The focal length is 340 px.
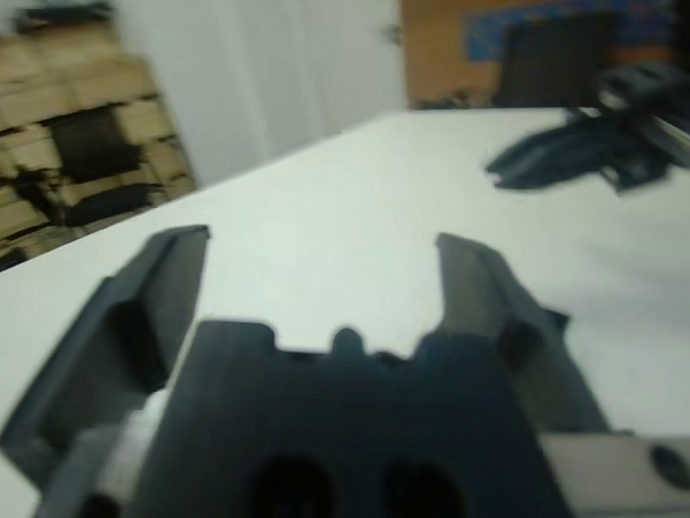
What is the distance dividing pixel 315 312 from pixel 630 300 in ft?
0.658

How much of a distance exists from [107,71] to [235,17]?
79.7 centimetres

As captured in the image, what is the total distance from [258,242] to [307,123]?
2119 mm

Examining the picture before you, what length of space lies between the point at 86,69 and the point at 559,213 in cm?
244.3

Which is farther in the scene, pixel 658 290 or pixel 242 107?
pixel 242 107

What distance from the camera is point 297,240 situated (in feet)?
1.129

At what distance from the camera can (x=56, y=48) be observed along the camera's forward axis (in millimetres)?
1714

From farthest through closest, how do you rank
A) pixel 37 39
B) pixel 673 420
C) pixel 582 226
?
pixel 37 39
pixel 582 226
pixel 673 420

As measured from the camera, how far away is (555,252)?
26.7cm

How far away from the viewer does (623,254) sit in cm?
25.2

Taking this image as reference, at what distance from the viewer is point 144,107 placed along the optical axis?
1.979 m

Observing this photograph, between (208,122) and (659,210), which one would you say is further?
(208,122)

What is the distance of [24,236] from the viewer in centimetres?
178.7

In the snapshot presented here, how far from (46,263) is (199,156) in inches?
73.07

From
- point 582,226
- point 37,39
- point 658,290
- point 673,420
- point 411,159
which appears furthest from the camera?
point 37,39

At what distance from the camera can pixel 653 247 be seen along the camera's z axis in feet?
0.832

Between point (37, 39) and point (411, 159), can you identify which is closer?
point (411, 159)

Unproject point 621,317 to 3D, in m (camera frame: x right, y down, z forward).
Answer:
(0.162, 0.035, 0.206)

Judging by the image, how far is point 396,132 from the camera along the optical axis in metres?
0.613

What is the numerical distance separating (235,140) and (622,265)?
2200mm

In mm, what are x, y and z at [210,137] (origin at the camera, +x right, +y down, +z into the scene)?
(-824, -748, 2043)

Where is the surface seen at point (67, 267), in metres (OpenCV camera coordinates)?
(-0.326, 0.009, 0.376)

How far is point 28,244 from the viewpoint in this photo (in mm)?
1789
